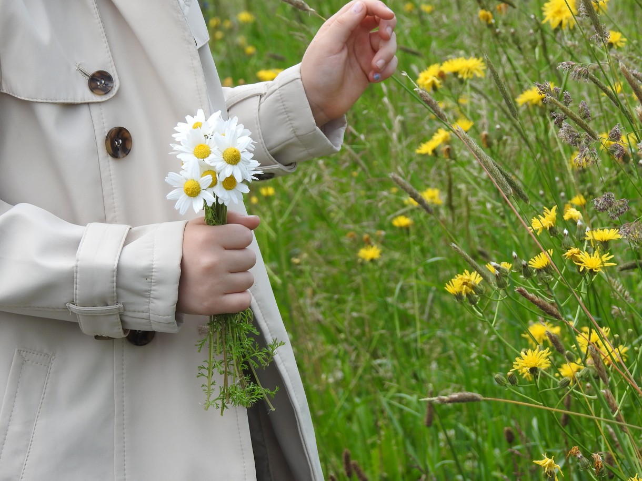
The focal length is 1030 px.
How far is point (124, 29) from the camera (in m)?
0.813
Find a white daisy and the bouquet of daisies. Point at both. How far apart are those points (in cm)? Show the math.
White daisy: pixel (233, 152), depth ≈ 69.3 cm
Bouquet of daisies: pixel (213, 194), depth ≈ 71.8 cm
Difference in the image plane ≈ 3.2 cm
Depth difference = 71.8 - 69.3 = 2.5 cm
Straight-line distance = √(difference in the image plane² + depth difference²) = √(3.2² + 2.5²) = 4.1 cm
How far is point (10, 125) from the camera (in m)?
0.769
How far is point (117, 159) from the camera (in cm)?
78.3
